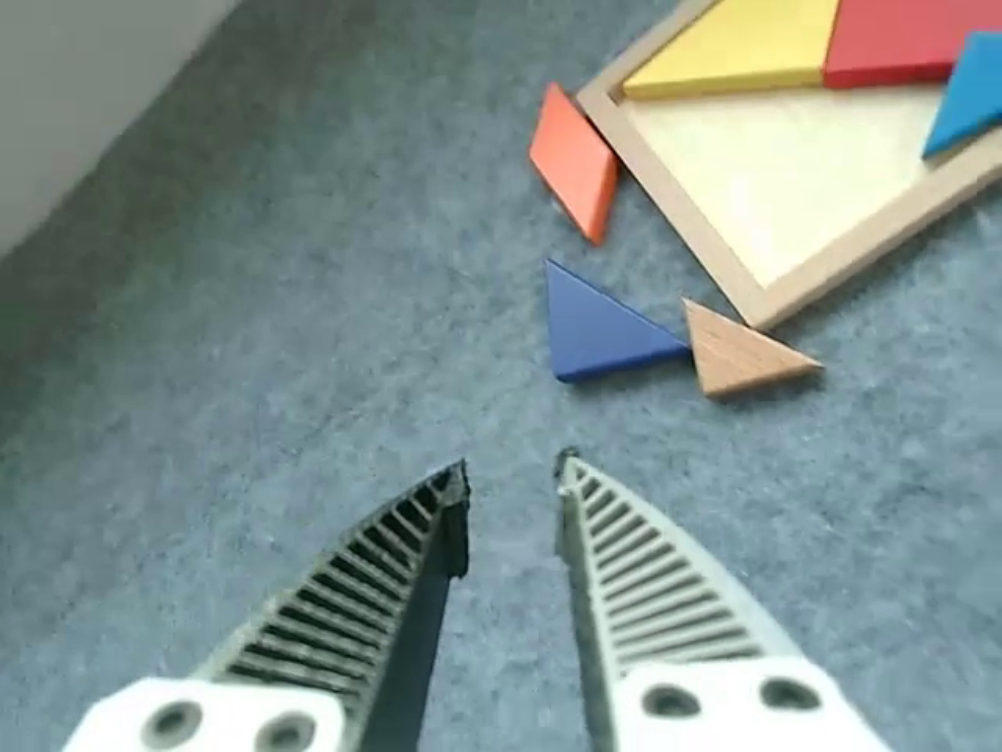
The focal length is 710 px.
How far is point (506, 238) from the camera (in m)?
0.280
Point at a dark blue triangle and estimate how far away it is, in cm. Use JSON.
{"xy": [603, 329], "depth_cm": 23.8}
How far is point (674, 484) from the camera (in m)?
0.223
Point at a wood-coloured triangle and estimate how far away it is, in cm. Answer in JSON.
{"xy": [744, 351], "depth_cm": 21.1}
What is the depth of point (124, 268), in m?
0.427
